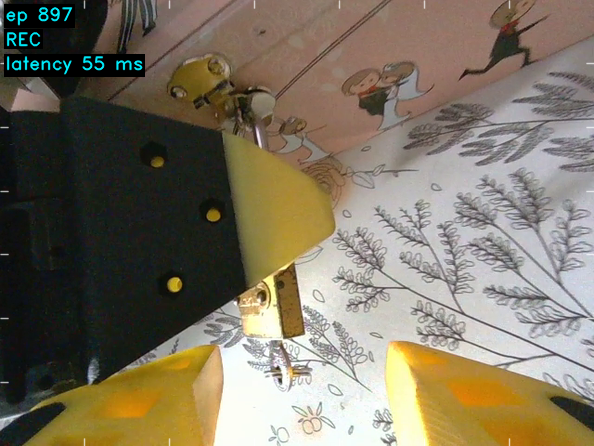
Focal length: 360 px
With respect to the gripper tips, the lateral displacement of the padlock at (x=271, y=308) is 0.9 centimetres left.
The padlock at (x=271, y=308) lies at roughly 10.2 centimetres from the camera.
